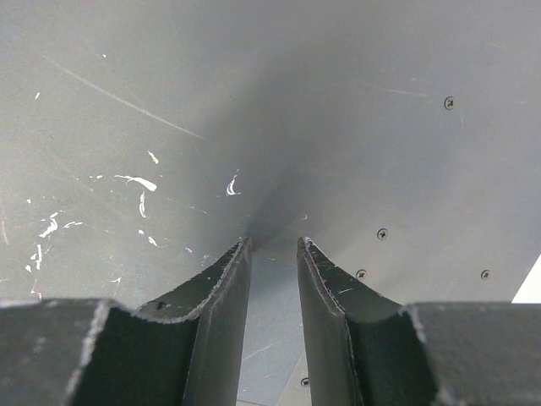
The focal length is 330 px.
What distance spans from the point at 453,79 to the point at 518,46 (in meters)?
0.033

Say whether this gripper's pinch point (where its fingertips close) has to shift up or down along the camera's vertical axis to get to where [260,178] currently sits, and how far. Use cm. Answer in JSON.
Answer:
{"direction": "up", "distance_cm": 2.8}

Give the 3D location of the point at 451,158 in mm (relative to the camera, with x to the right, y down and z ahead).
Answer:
(85, -22, 157)

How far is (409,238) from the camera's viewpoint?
0.165 meters

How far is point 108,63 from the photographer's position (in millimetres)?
116

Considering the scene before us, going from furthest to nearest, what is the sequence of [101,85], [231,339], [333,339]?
[101,85]
[231,339]
[333,339]

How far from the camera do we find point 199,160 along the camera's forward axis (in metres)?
0.135

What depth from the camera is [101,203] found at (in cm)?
13.3

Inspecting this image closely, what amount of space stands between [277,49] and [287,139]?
0.035 metres

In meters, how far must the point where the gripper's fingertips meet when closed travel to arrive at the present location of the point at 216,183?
0.036

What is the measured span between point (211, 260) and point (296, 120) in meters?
0.072

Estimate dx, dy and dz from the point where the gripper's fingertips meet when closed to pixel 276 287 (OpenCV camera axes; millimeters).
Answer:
(2, 23, 10)

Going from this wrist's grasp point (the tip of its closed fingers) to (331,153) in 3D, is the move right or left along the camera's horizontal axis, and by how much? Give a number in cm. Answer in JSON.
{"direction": "right", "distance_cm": 2.6}

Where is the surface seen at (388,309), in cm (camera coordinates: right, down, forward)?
(2.5, 2.2, 7.1)

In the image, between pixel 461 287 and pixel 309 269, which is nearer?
pixel 309 269

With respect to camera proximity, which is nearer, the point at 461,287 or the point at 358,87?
the point at 358,87

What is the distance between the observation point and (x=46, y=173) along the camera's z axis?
12.5 centimetres

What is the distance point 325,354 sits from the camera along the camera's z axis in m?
0.071

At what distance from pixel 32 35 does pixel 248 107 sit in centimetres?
7.6

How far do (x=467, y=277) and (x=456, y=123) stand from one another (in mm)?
85

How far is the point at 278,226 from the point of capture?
0.494 ft

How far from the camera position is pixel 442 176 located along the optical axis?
15.9 centimetres

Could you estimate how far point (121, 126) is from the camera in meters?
0.125

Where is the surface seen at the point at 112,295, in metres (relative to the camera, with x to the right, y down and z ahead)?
(-0.071, 0.040, 0.145)

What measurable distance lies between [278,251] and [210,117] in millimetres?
66

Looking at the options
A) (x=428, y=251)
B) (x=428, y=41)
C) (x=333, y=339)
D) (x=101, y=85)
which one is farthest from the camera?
(x=428, y=251)
